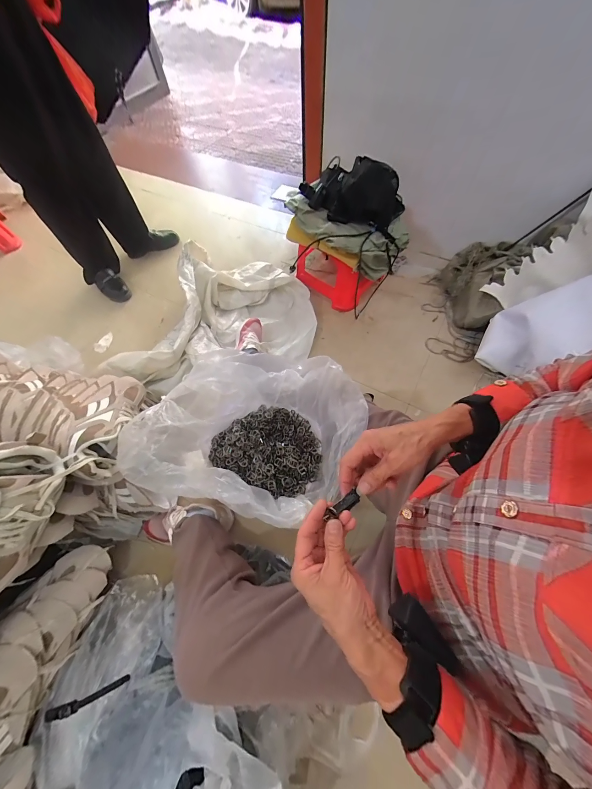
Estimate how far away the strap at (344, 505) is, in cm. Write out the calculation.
Edge pixels: (324, 520), (358, 493)
Real size ≈ 5.0 cm
Size in the image = √((358 - 324)² + (520 - 493)²) = 43 px
Focal length ≈ 270 px
Distance from the camera = focal length × real size / size in the image = 270 × 5.0 / 43 = 31.4 cm
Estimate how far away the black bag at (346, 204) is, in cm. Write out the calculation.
Edge pixels: (302, 183), (399, 216)
Real size ≈ 33.4 cm
Size in the image = √((399 - 302)² + (216 - 183)²) = 102 px
Distance from the camera = focal length × real size / size in the image = 270 × 33.4 / 102 = 88.4 cm
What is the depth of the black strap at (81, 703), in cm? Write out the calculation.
Edge pixels: (44, 718), (130, 679)
Real size ≈ 16.9 cm
Size in the image = √((130 - 44)² + (718 - 679)²) = 94 px
Distance from the camera = focal length × real size / size in the image = 270 × 16.9 / 94 = 48.5 cm
